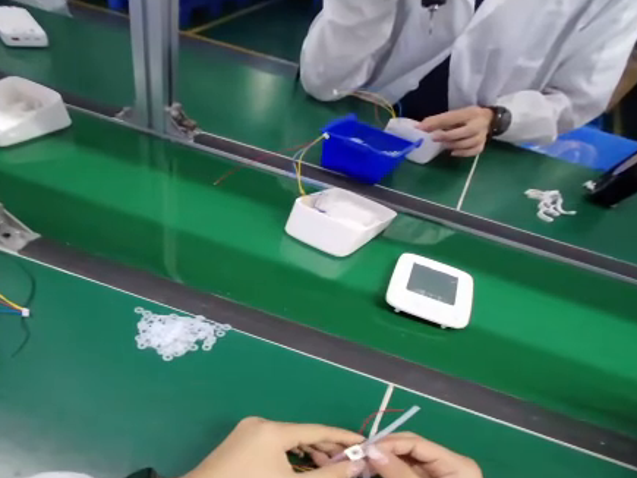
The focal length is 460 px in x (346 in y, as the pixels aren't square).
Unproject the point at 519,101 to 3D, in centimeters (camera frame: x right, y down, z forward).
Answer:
(31.1, -26.9, 87.1)

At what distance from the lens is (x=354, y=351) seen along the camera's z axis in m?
0.41

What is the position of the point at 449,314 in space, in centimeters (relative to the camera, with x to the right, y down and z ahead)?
(13.7, 10.3, 48.3)

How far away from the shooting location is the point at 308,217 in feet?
1.80

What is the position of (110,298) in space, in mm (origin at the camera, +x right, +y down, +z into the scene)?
(-192, 69, 405)

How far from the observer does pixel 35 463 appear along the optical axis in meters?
0.26

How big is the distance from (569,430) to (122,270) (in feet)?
1.54

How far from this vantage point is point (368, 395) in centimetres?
37.0

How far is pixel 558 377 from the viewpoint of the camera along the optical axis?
44.5cm

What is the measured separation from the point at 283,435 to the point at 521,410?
254 mm

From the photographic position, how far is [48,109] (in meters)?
0.63

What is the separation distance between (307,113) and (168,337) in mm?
689

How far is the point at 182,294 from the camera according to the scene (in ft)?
1.43

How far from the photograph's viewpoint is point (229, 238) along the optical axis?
59.9 cm

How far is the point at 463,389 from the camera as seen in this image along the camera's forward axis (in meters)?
0.40
